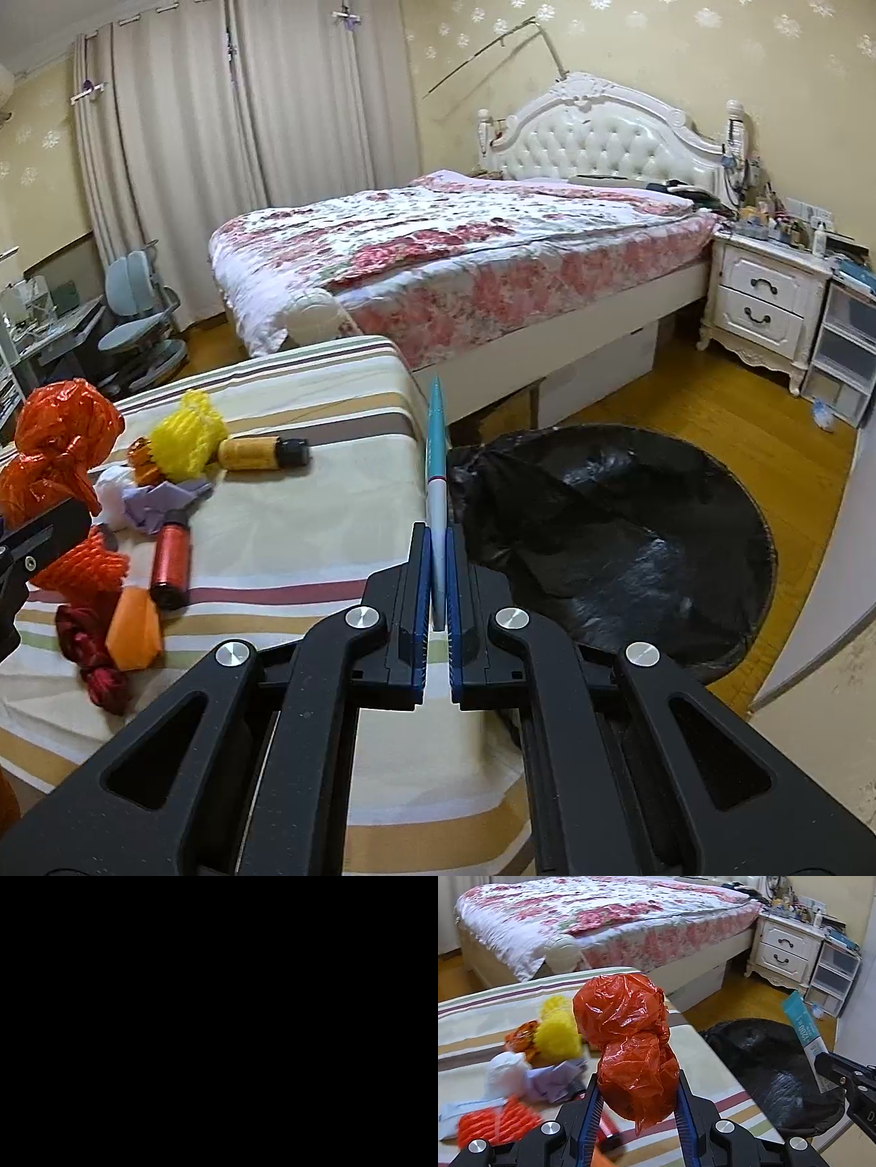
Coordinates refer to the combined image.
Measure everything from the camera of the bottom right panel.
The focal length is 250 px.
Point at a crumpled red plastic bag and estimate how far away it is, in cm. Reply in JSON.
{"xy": [629, 1046], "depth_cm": 10.1}
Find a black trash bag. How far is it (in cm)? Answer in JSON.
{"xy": [768, 1067], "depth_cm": 46.4}
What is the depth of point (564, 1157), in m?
0.066
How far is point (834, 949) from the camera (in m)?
1.342
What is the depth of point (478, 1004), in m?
0.358
